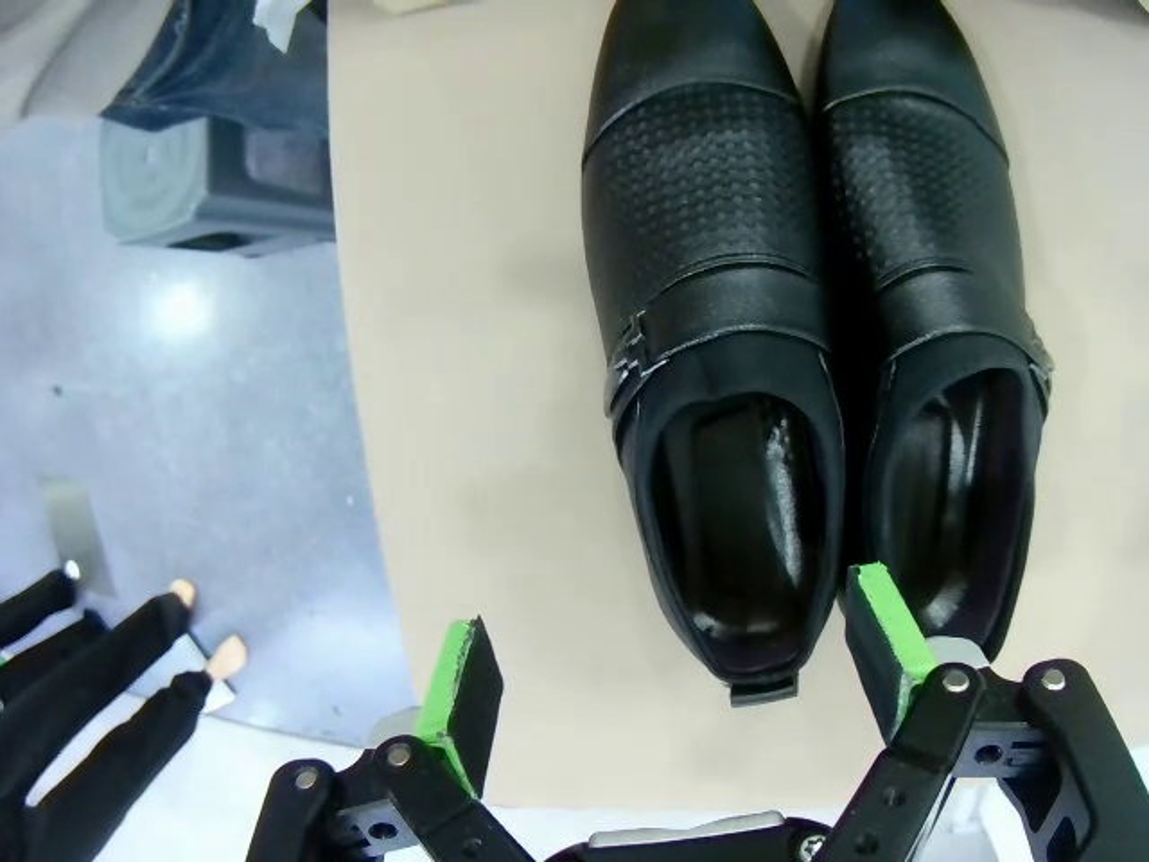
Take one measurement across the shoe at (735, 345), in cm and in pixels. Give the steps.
Physical size ≈ 6.8 cm
Edges: (609, 359), (829, 336)
Apparent size = √((829 - 609)² + (359 - 336)²) = 221 px
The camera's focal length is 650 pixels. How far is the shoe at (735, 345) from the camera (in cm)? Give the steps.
Depth = focal length × physical size / apparent size = 650 × 6.8 / 221 = 20.0 cm
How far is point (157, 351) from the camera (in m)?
1.300
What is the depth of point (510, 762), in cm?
34.4
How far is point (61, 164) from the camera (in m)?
1.193
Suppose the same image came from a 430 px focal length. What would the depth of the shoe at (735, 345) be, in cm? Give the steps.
Depth = focal length × physical size / apparent size = 430 × 6.8 / 221 = 13.2 cm
